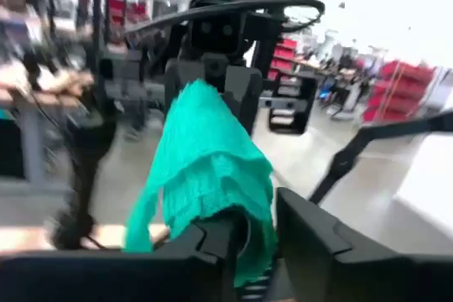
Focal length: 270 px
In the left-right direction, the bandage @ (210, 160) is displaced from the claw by 18 millimeters left.
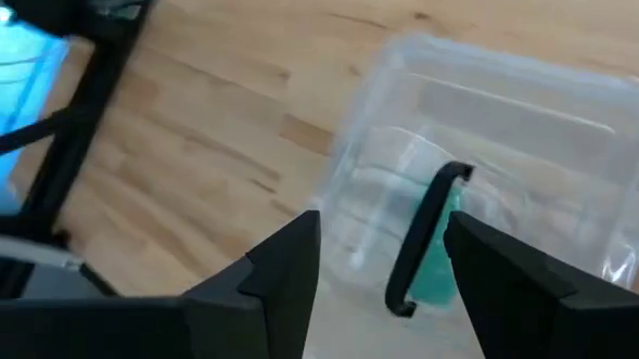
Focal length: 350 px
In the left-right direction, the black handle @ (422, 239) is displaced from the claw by 27 millimeters right.
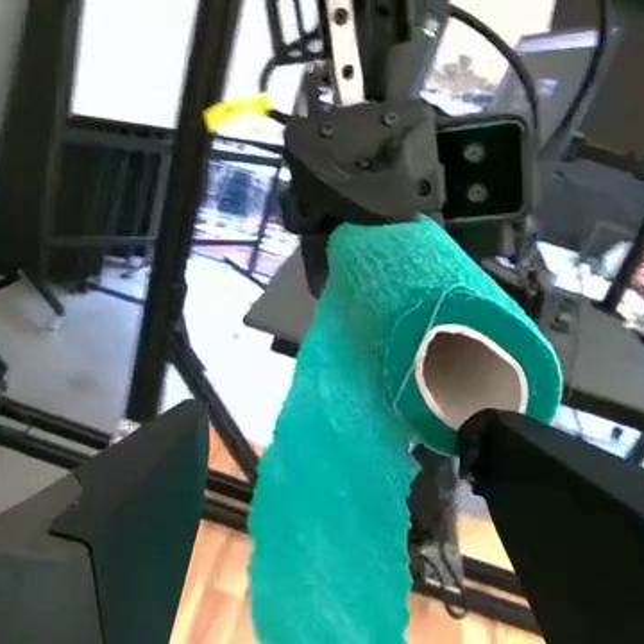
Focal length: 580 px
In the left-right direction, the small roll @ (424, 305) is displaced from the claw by 16 millimeters right.
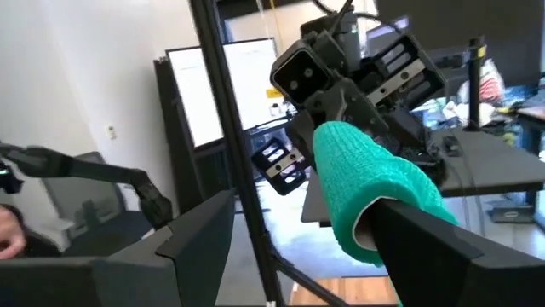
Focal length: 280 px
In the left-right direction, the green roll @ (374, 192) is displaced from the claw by 22 millimeters right.
